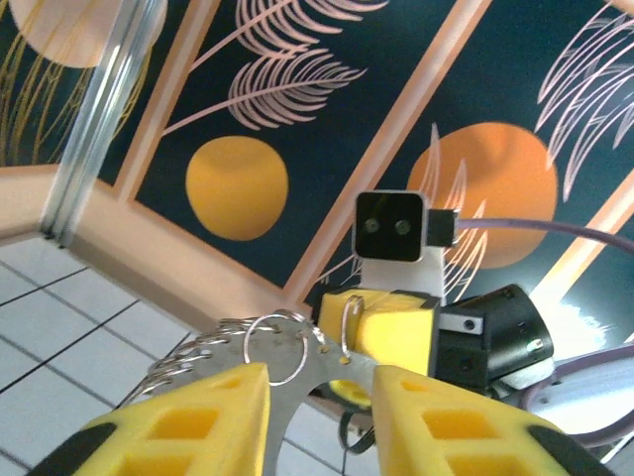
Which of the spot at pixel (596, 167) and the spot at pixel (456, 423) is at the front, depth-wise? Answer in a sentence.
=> Of the spot at pixel (596, 167) and the spot at pixel (456, 423), the lower depth value goes to the spot at pixel (456, 423).
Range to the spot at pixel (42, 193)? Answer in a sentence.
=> From where the picture was taken, the spot at pixel (42, 193) is about 0.653 meters away.
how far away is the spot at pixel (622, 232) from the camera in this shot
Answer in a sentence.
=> Along the camera's viewing axis, the spot at pixel (622, 232) is 0.593 meters out.
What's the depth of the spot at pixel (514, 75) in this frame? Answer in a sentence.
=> In this image, the depth of the spot at pixel (514, 75) is roughly 0.561 meters.
